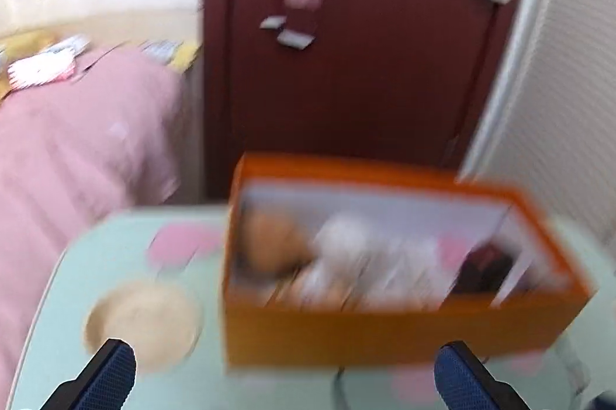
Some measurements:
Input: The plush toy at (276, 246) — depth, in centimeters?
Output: It's about 23.8 cm away.
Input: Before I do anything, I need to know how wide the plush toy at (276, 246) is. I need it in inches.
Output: The plush toy at (276, 246): about 1.8 in.
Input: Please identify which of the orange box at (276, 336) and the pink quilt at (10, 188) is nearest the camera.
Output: The orange box, I think.
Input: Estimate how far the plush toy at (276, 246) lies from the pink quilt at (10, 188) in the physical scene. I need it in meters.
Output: I get 0.373 m.
